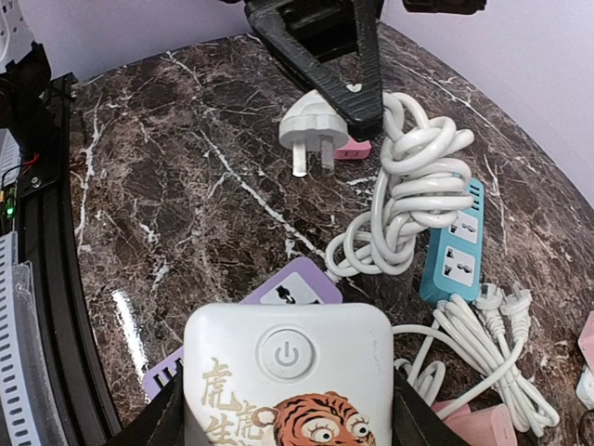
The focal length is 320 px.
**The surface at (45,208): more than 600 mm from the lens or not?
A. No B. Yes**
A. No

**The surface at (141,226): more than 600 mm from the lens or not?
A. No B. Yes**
A. No

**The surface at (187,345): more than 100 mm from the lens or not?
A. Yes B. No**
B. No

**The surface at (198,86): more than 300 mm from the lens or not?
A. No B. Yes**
B. Yes

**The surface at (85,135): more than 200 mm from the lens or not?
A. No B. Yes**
B. Yes

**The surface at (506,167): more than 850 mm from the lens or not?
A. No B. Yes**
A. No

